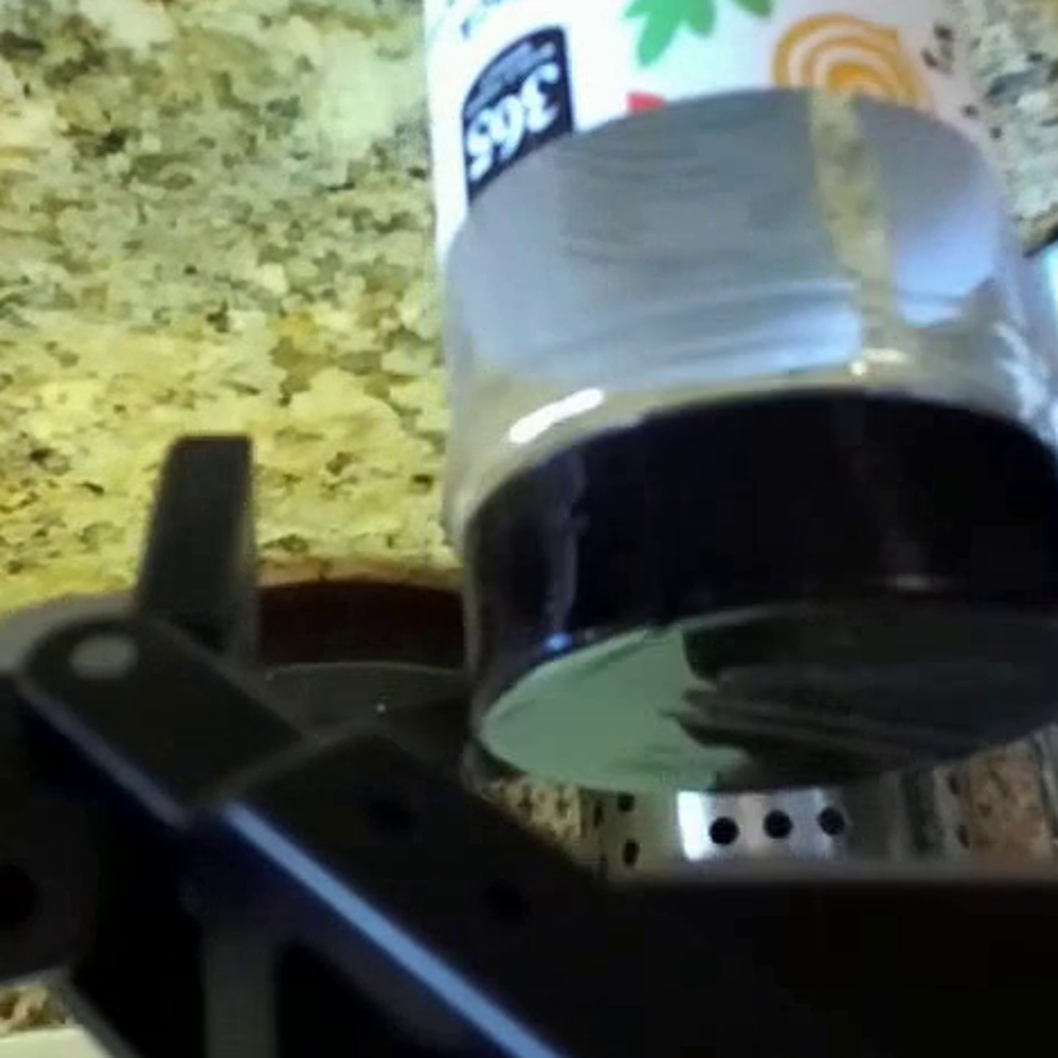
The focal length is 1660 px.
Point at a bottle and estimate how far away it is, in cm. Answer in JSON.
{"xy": [758, 509], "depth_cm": 16.1}
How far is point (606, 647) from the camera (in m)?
0.164
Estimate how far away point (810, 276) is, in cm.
17.3
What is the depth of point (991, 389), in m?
0.171
